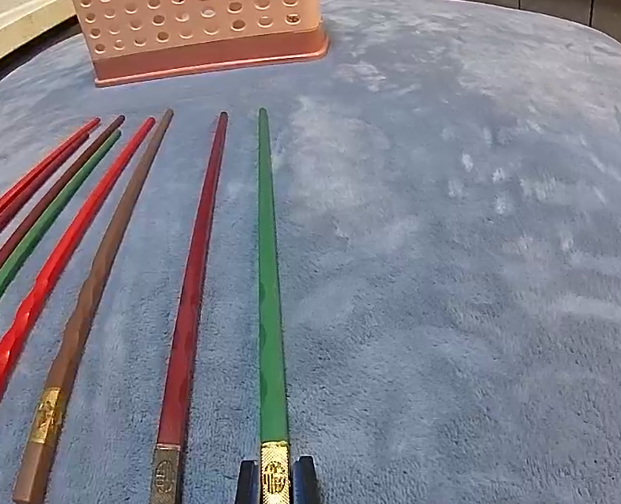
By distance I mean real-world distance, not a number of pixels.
The straight-line distance between the point at x=118, y=39 and the point at x=221, y=491 is 13 inches.
As the crow flies, the point at x=143, y=273 to the point at x=302, y=147 is 4 inches.
The scene depth at the point at x=302, y=147 is 9 inches.
The point at x=389, y=406 and the point at x=576, y=260 are 4 inches apart.
The point at x=576, y=260 sits 7 inches from the camera.
Of the point at x=221, y=491 and the point at x=143, y=273, the more distant from the viewpoint is the point at x=143, y=273.
